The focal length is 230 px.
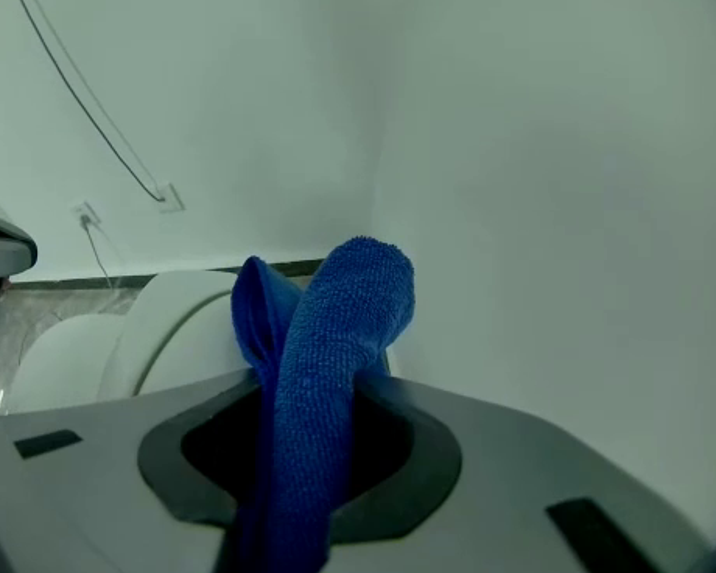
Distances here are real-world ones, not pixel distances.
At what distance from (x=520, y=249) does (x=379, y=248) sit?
0.615 feet

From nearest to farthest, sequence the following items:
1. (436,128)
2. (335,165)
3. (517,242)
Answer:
1. (517,242)
2. (436,128)
3. (335,165)

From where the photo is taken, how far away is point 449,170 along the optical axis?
0.986 feet

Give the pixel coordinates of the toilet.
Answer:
(105, 337)

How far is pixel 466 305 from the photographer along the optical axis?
318 millimetres

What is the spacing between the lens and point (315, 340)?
0.270 feet

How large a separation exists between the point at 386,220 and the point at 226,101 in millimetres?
454

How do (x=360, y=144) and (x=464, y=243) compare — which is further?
(x=360, y=144)

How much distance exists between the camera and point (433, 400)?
79mm

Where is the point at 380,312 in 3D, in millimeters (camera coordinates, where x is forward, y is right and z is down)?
(94, 9, 10)

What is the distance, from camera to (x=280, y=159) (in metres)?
0.480

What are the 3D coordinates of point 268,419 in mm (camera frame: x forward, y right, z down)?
(83, -33, 54)

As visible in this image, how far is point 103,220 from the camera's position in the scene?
1.482 feet

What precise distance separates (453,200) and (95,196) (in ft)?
2.932

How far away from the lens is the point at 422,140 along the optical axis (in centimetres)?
34.5

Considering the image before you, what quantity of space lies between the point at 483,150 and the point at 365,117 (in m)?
0.326

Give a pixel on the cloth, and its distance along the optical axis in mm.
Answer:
[313,408], 76 mm

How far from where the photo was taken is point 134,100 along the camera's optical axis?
255mm

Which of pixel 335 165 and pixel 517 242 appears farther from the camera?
pixel 335 165
